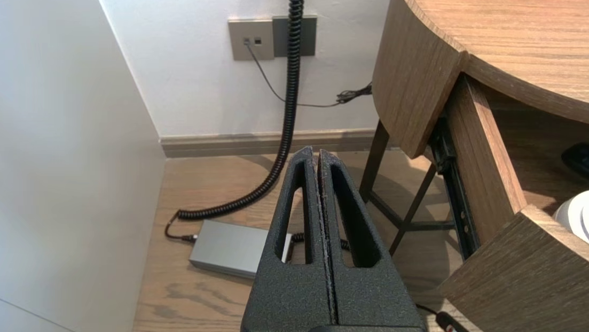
Prompt: Along the viewing direction, how far away is point 108,197? Tell me briefly.
Response: 611 millimeters or so.

Prompt: Along the viewing direction, how far away is point 236,33? Tell me briefly.
Response: 671 millimeters or so.

Prompt: Along the viewing direction, how far away is point 110,77? Tell me briefly.
Response: 631 millimeters or so.

